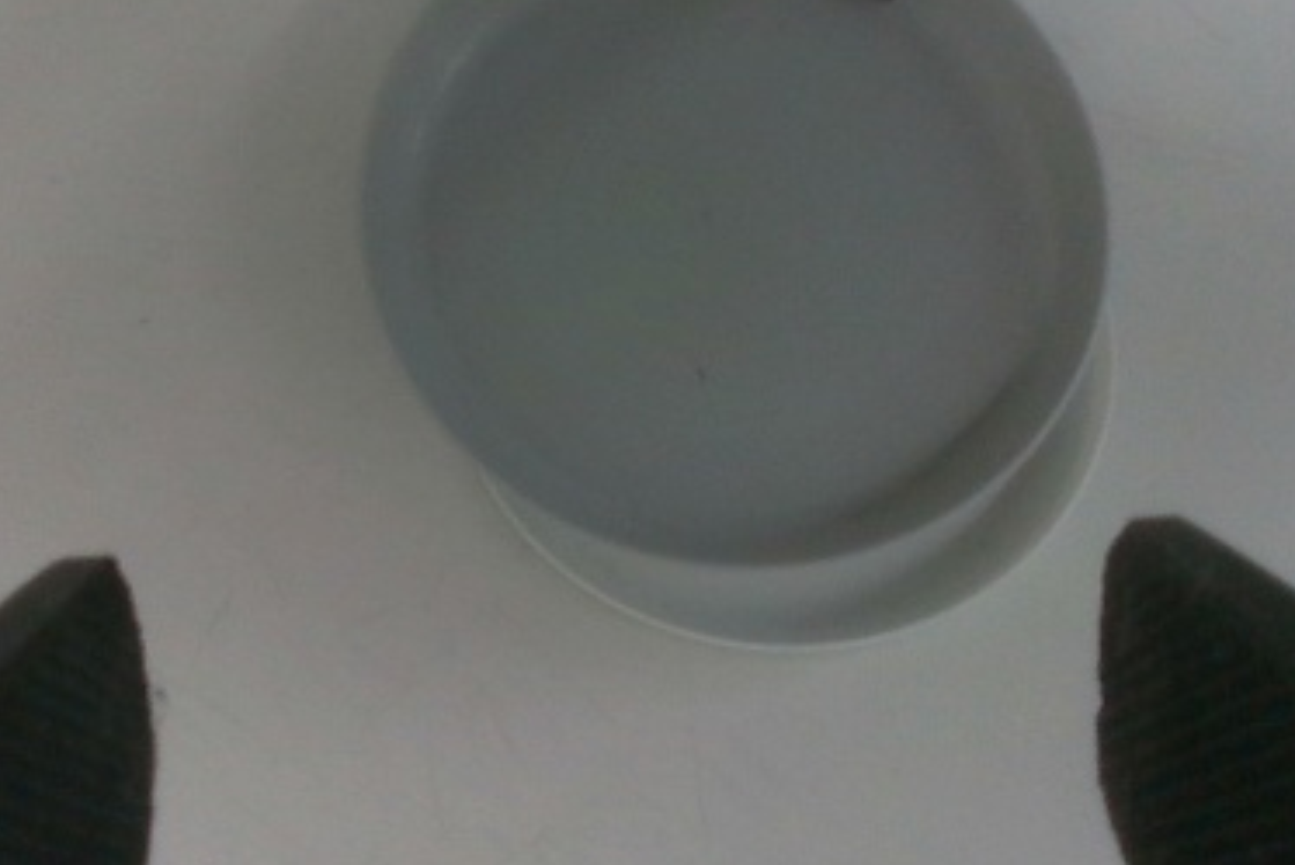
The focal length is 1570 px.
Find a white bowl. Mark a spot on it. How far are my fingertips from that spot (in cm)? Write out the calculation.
Where the fingertips would meet: pixel (634, 664), depth ≈ 11.9 cm
White bowl: pixel (862, 620), depth ≈ 41.7 cm
Ahead = object depth − fingertip depth = 41.7 − 11.9 = 29.8 cm
Right of the fingertips ≈ 7.0 cm
Down from the fingertips ≈ 6.6 cm
Distance = √(ahead² + right² + down²) = √(29.8² + 7.0² + 6.6²) = 31.3 cm
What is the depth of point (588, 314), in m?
0.463
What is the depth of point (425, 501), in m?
0.448
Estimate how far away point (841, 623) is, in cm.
41.7
